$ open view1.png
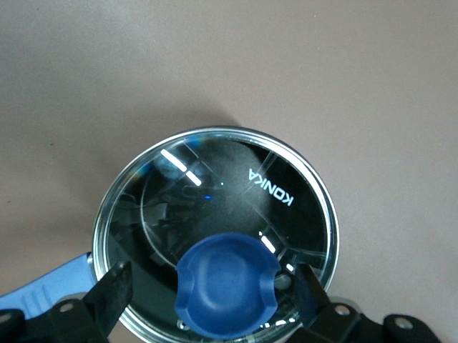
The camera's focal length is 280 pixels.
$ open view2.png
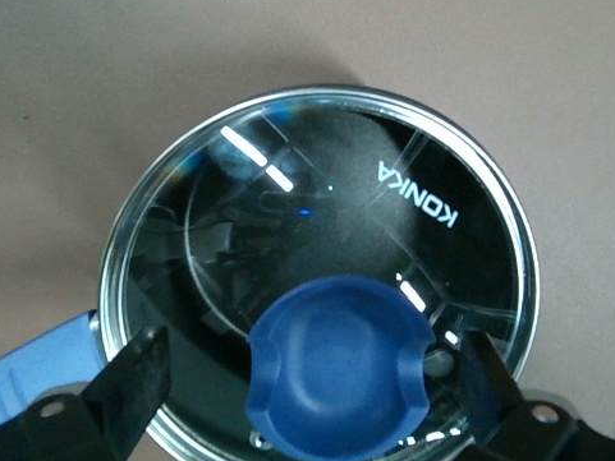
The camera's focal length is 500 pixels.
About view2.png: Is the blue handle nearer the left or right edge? Left
